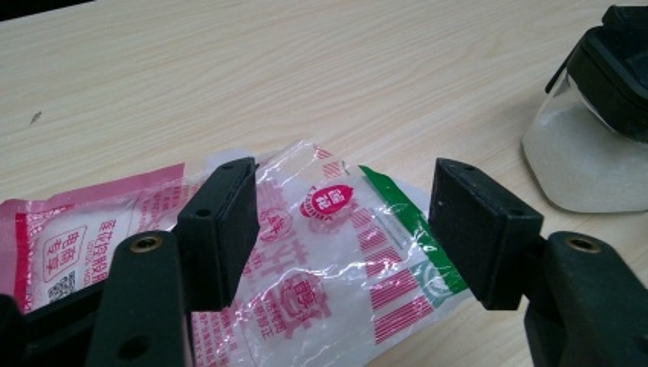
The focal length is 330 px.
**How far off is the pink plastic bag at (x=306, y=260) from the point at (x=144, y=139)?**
18.2 centimeters

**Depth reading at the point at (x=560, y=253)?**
6.6 centimeters

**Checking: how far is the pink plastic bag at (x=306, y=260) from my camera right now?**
15.5 centimeters

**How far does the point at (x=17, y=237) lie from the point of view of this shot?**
17.8 centimeters

